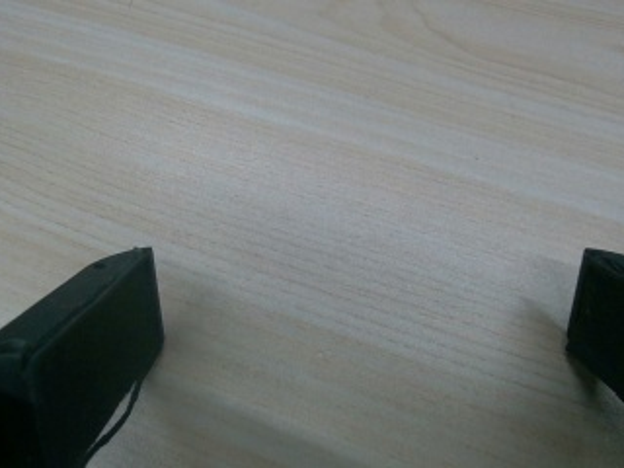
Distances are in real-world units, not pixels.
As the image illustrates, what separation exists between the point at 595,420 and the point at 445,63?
11.0 cm

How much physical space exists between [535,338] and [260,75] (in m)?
0.11

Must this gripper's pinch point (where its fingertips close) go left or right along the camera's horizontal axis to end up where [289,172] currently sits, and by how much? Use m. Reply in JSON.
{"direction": "left", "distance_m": 0.019}

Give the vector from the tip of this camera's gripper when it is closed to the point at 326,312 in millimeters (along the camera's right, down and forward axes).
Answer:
(-9, 12, -11)

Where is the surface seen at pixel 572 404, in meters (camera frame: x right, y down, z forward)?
(0.057, 0.037, 0.090)

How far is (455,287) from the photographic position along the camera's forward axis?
0.10 m

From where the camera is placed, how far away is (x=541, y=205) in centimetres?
11.3

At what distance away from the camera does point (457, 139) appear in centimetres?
12.3

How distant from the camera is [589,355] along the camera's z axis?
0.268 feet

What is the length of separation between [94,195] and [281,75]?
0.07m

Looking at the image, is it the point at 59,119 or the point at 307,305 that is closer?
the point at 307,305

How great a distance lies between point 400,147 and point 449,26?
2.26 inches

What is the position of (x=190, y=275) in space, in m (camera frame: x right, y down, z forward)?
(-0.030, 0.010, 0.106)

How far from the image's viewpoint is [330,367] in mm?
95

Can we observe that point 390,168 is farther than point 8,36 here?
No

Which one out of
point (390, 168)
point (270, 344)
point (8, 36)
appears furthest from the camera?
point (8, 36)

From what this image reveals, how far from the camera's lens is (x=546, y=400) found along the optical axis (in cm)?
9.1

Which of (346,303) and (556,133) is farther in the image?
(556,133)

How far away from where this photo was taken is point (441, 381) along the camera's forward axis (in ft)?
0.31

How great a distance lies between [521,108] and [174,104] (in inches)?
4.22

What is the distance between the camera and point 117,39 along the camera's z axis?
0.15 meters

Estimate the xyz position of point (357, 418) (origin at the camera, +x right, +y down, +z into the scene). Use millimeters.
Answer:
(10, 40, 90)

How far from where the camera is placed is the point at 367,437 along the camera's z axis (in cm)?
8.9

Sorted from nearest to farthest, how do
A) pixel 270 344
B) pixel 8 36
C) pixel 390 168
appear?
1. pixel 270 344
2. pixel 390 168
3. pixel 8 36

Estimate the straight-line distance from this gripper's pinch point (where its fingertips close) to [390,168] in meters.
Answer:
0.03

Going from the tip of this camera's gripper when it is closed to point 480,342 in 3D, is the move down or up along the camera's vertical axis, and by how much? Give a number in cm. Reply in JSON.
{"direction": "down", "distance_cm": 1.9}

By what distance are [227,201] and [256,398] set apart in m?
0.05
